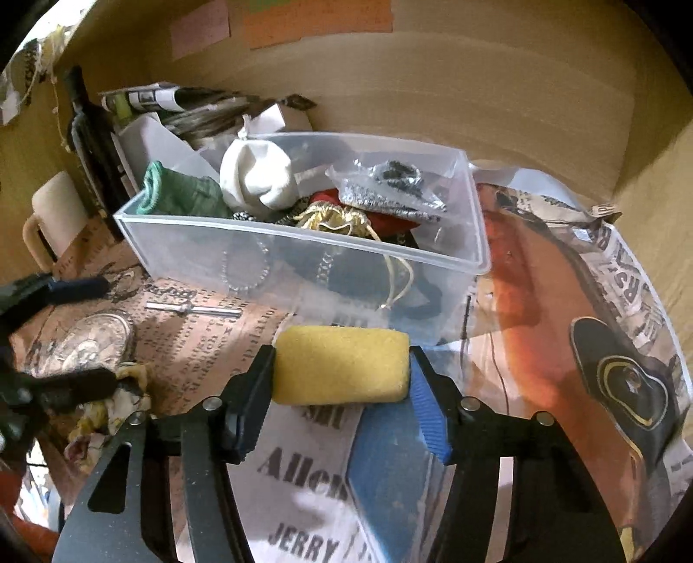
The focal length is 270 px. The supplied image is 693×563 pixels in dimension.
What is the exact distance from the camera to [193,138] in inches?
10.69

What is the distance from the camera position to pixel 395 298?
0.135m

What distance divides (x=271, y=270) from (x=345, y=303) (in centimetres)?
4.6

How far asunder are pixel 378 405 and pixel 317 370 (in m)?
0.045

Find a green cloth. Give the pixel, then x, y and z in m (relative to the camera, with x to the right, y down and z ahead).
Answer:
[182, 195], at (-0.131, -0.070, 0.179)

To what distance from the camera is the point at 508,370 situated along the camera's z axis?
0.137m

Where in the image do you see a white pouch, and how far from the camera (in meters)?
(256,177), 0.192 meters

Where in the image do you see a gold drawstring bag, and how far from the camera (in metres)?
(334, 221), 0.152 metres

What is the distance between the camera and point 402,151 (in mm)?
227

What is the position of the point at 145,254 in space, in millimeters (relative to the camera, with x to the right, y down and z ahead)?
(-176, -25, 185)

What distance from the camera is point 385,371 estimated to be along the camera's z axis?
0.348 feet

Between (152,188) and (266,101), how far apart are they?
200 mm

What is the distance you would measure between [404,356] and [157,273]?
0.228 m

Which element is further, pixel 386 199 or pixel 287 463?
pixel 386 199

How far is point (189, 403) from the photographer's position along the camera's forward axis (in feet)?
0.417

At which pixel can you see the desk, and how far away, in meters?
(542, 294), 0.178 meters

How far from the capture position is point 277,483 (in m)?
0.099

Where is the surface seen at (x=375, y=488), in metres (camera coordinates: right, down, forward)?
(0.014, 0.096, 0.097)

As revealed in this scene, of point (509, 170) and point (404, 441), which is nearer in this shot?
point (404, 441)

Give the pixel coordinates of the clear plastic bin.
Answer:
[304, 268]

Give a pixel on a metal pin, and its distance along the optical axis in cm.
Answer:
(193,310), 18.0 cm

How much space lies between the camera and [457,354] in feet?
0.492

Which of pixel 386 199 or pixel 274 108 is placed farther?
pixel 274 108
